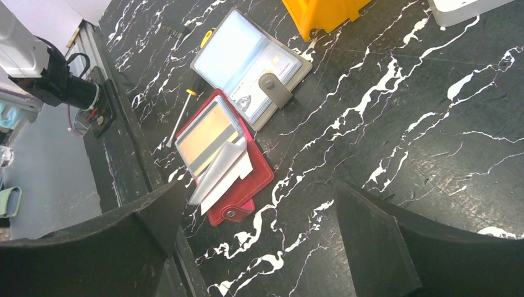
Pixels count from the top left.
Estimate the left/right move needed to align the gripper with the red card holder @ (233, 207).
left: 2.1 centimetres
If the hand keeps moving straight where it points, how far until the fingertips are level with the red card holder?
about 5.3 centimetres
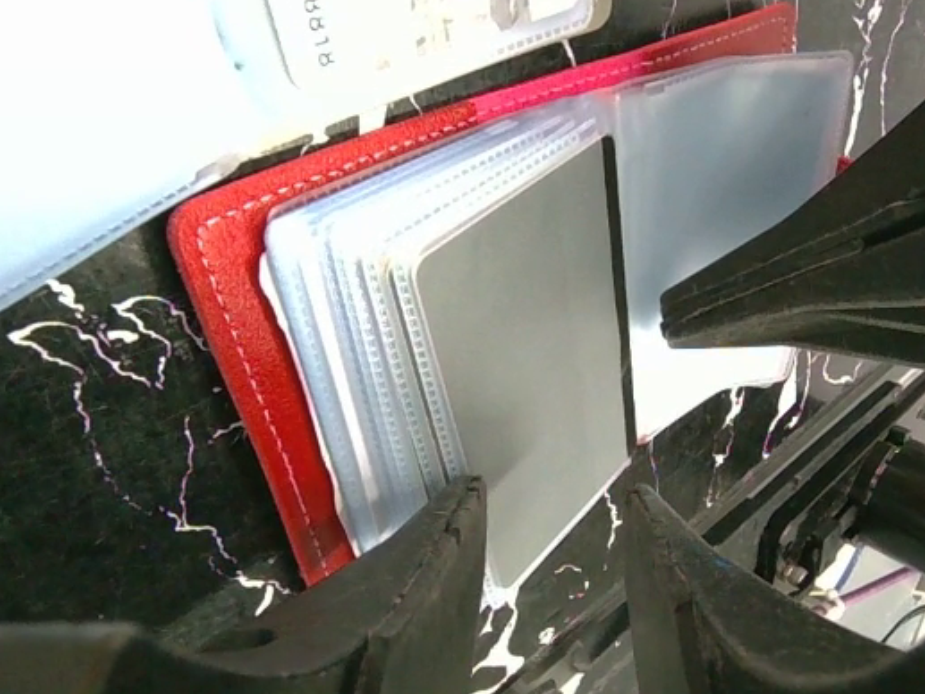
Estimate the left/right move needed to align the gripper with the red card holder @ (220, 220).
left: 4.6 centimetres
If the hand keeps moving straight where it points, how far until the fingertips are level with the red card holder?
about 0.8 centimetres
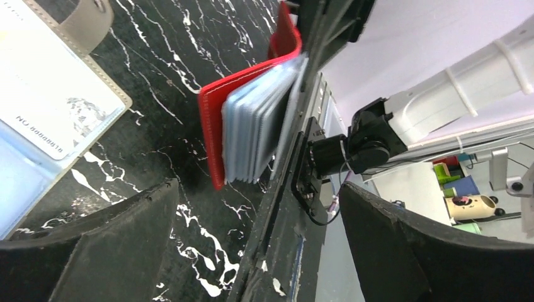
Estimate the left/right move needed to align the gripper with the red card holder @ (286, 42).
right: 2.2 centimetres
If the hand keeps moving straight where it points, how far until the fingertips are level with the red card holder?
about 13.5 centimetres
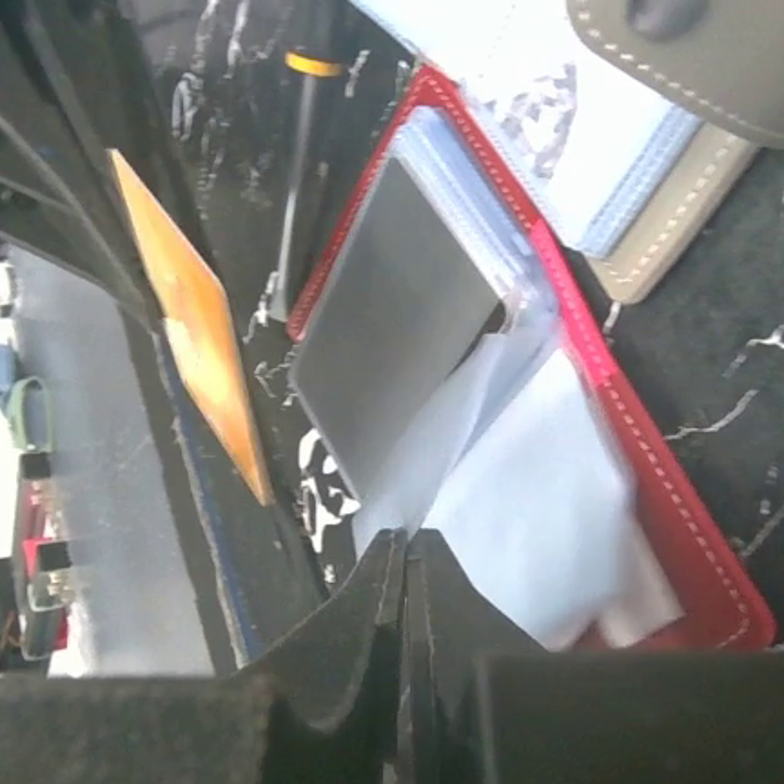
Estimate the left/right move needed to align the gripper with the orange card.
left: 4.4 centimetres
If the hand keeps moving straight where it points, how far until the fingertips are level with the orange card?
about 6.3 centimetres
